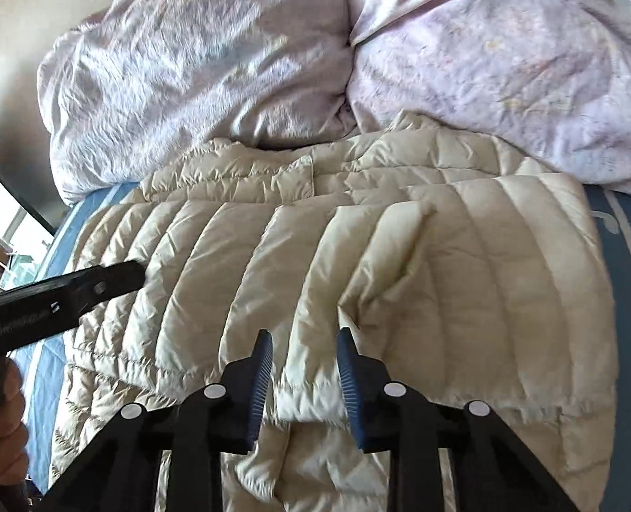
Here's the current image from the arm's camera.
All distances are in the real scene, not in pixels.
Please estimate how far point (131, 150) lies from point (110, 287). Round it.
11 inches
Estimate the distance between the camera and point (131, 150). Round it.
12 inches
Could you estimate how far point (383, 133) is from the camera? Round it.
9 inches
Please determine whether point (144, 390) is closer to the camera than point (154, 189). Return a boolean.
true
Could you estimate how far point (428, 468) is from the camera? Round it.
2 inches
